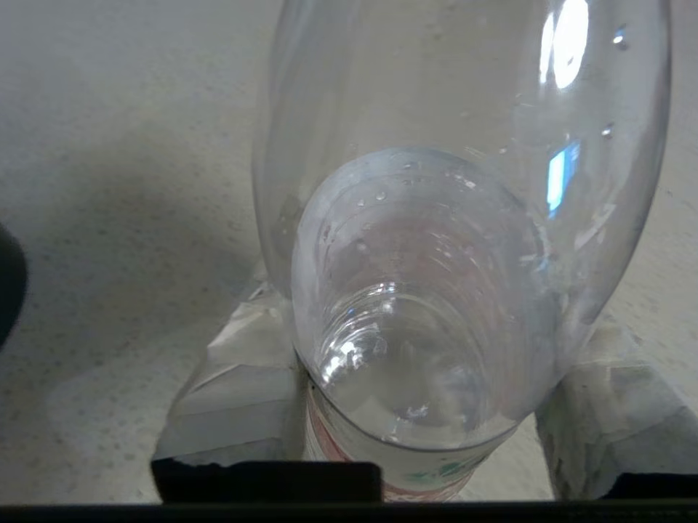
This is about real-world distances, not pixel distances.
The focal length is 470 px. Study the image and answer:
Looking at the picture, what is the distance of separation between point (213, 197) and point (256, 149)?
4.4cm

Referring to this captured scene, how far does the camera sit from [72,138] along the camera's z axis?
28.0 cm

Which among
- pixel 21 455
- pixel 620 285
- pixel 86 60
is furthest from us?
pixel 86 60

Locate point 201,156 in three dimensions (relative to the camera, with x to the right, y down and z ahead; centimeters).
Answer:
(-8.4, -6.0, 27.2)

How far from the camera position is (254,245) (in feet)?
0.760

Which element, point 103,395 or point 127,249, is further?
point 127,249

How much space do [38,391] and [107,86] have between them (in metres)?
0.214

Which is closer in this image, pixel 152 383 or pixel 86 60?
pixel 152 383

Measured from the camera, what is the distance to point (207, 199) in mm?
250

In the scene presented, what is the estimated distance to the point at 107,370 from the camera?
7.50 inches

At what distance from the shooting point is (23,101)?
0.303 m

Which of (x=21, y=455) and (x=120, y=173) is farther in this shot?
(x=120, y=173)

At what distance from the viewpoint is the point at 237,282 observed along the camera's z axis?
218 mm

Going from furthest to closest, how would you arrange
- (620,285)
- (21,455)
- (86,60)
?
(86,60) > (620,285) > (21,455)

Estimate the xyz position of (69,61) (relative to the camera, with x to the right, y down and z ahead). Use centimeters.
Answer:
(-19.5, -14.0, 33.3)

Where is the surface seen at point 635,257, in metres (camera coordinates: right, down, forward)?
(0.149, -0.002, 0.235)

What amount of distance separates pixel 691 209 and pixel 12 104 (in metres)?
0.415

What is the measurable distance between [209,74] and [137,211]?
131 millimetres

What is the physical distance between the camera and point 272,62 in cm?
33.3

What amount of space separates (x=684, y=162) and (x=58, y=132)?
0.384 metres

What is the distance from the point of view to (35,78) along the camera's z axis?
1.049ft

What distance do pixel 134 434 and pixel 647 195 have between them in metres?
0.292

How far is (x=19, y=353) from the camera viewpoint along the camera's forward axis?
0.195m
